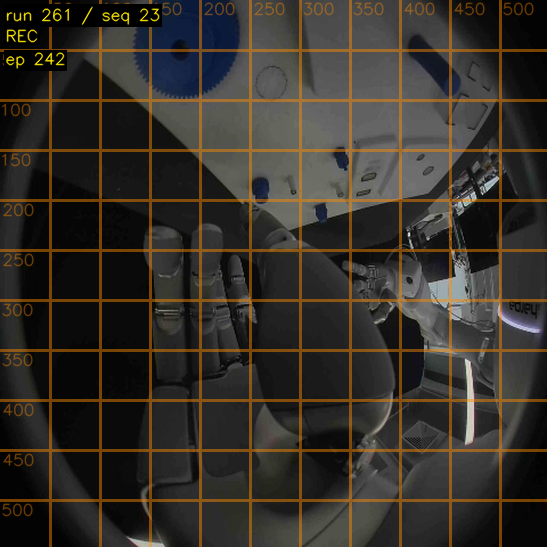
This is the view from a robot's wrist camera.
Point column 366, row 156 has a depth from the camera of 13.9cm.
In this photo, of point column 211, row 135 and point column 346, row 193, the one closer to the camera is point column 211, row 135.
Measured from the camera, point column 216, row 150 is 12.3cm away.
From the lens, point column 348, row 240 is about 46.8cm away.
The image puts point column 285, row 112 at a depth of 10.0cm.
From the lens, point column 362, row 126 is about 11.1cm away.
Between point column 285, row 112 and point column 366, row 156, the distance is 10.7cm.
